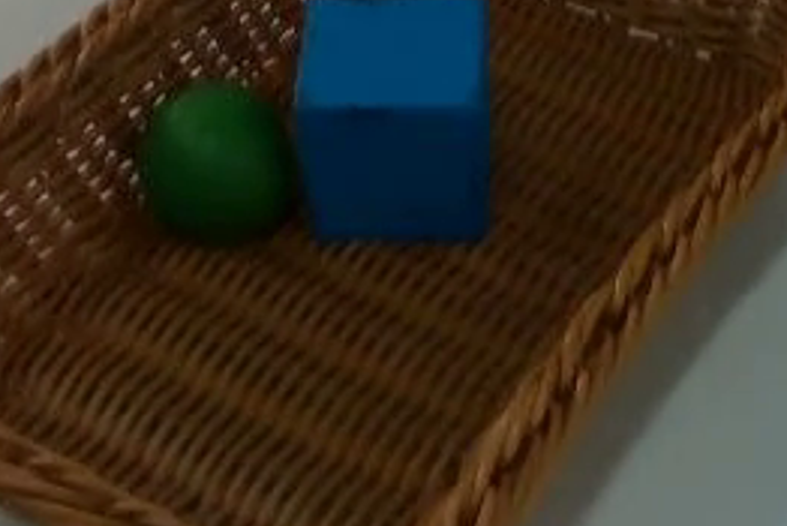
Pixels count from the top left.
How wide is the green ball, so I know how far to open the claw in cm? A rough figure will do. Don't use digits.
four centimetres
